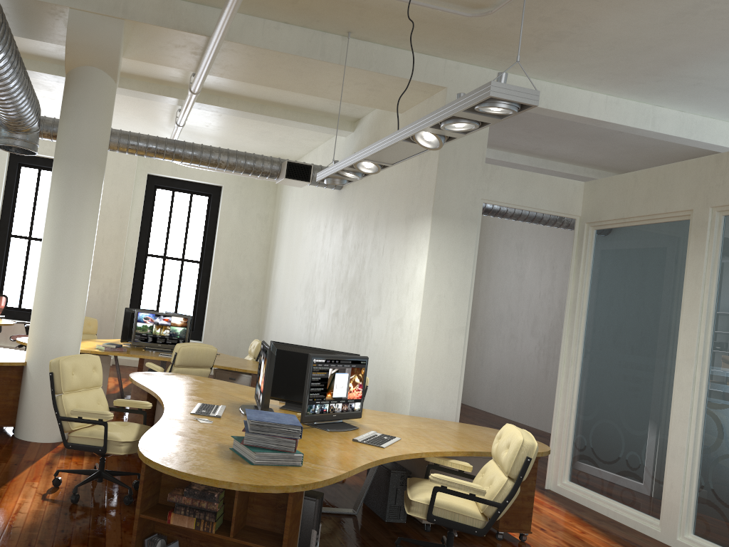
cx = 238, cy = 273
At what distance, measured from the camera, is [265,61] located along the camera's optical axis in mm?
6653

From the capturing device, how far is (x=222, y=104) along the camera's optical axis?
8.95 m

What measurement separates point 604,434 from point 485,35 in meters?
4.14

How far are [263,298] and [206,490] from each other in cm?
1004

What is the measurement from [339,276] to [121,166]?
5.62 metres

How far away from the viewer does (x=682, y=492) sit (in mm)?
5389

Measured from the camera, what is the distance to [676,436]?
18.1ft

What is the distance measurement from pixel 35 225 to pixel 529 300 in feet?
44.6

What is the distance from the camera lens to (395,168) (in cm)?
772

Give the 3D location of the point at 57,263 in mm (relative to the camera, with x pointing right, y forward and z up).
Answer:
(-1768, 6165, 94)

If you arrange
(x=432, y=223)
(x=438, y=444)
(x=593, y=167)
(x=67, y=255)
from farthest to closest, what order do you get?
(x=593, y=167) → (x=432, y=223) → (x=67, y=255) → (x=438, y=444)

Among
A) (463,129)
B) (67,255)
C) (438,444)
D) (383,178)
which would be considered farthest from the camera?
(383,178)

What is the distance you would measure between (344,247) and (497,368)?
228 inches

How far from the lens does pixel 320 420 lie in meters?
4.73

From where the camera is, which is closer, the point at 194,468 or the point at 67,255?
the point at 194,468

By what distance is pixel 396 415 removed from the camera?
5870 mm

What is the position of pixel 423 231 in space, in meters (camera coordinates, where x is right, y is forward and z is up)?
(1.99, 6.79, 0.46)

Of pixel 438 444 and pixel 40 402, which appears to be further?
pixel 40 402

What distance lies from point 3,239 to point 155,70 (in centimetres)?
595

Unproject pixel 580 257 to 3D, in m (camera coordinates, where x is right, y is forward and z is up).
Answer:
(3.76, 6.93, 0.18)

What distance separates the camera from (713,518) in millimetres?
5165

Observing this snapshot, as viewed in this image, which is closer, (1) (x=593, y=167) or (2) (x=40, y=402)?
(2) (x=40, y=402)

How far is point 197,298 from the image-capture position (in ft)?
44.0
